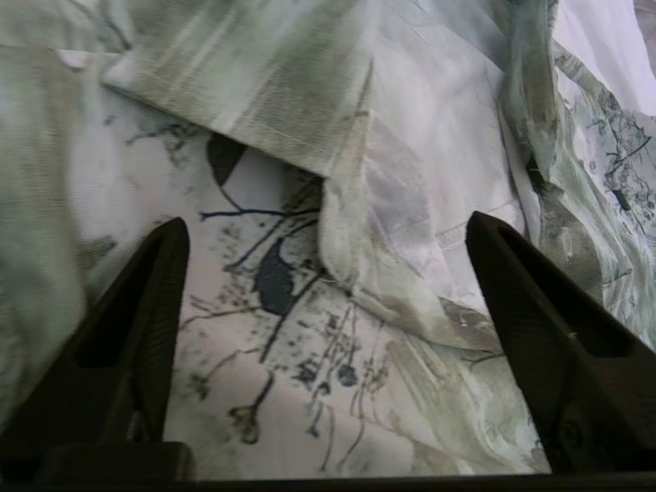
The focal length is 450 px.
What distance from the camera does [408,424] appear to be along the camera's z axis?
0.170 metres

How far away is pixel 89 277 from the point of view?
115 mm

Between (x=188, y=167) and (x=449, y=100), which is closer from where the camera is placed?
(x=188, y=167)

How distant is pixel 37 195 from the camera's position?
0.358 ft

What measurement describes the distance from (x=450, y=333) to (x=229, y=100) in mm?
127

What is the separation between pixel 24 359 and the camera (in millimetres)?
103

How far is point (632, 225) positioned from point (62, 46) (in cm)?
41.1

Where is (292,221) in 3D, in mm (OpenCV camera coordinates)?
(-13, -9, 159)

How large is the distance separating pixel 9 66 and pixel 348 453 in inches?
5.94

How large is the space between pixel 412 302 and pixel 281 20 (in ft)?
0.379

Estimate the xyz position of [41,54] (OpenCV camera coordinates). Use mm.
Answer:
(-78, -53, 115)

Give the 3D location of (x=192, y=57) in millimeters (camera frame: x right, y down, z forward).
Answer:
(-44, -61, 140)

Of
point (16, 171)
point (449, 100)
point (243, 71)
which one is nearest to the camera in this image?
point (16, 171)

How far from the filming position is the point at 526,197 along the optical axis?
0.267 metres

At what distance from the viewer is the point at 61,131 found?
116 mm

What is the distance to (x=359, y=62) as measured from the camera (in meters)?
0.163

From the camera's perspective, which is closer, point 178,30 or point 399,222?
point 178,30

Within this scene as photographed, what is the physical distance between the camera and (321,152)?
15.5 centimetres

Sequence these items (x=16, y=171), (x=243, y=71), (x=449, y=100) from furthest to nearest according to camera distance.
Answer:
1. (x=449, y=100)
2. (x=243, y=71)
3. (x=16, y=171)

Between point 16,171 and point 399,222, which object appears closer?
point 16,171

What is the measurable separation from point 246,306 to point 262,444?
43 millimetres

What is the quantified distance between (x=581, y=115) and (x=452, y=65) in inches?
7.50

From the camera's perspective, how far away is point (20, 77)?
0.359 ft
